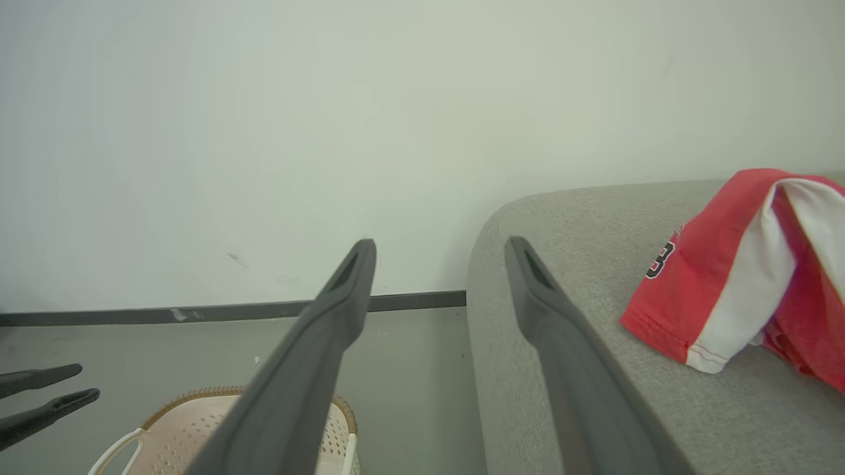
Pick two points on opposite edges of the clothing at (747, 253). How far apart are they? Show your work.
True size ≈ 10.5 cm
Edges: (732, 355), (760, 169)
Size in the image = √((760 - 732)² + (355 - 169)²) = 188 px
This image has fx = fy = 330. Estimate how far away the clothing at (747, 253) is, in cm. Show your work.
Depth = focal length · true size / size in the image = 330 · 10.5 / 188 = 18.4 cm
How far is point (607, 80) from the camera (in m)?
0.45
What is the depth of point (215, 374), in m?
0.62
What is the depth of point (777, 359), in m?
0.19
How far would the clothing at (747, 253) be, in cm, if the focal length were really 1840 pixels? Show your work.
Depth = focal length · true size / size in the image = 1840 · 10.5 / 188 = 102.8 cm
